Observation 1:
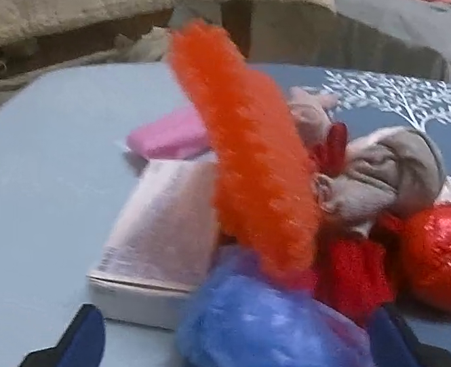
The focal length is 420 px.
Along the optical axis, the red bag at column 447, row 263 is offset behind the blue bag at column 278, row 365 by 5.8 centimeters.
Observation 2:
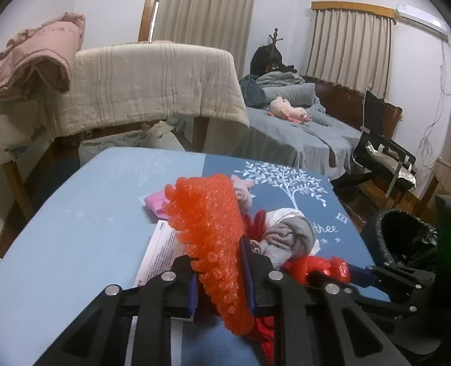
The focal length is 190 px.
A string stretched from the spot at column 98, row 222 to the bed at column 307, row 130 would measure 112.9 centimeters.
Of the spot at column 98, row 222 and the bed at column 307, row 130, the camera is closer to the spot at column 98, row 222.
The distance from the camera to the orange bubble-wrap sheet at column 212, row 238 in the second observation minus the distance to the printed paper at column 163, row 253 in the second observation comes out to -8.0 centimeters.
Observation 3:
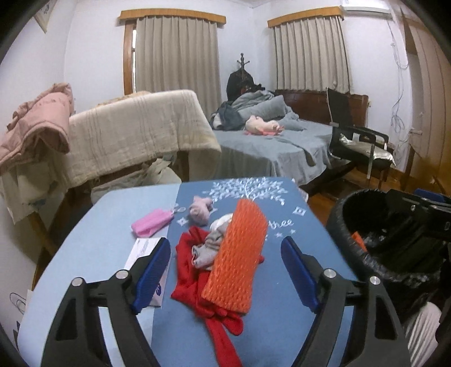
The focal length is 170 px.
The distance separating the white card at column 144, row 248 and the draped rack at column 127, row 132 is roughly 52.6 centimeters.
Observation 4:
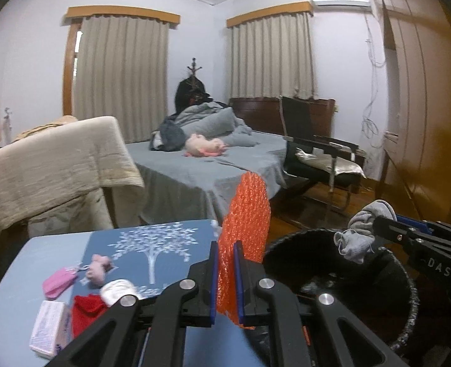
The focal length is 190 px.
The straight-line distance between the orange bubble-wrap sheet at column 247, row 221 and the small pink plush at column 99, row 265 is 30.2 centimeters.
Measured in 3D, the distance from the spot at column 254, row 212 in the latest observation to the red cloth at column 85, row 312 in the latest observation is 28.6 centimeters.
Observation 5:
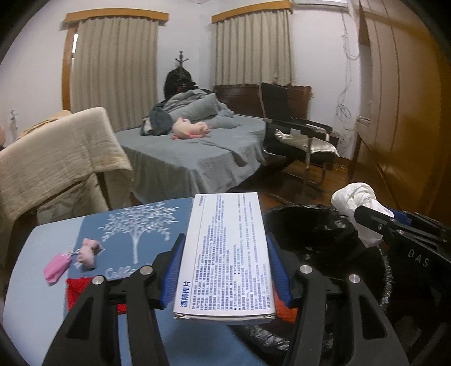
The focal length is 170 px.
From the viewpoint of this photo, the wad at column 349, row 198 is 15.0 centimeters away.
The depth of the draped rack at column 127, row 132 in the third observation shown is 56.1 centimeters.
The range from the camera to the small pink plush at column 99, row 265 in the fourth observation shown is 27.5 centimeters.
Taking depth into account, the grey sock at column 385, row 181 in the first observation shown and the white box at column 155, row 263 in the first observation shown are 12.1 centimeters apart.
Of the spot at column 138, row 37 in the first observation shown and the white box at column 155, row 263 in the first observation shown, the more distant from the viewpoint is the spot at column 138, row 37 in the first observation shown.
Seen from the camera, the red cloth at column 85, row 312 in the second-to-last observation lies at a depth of 18.2 centimeters.
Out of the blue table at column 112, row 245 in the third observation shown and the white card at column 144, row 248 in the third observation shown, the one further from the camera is the blue table.
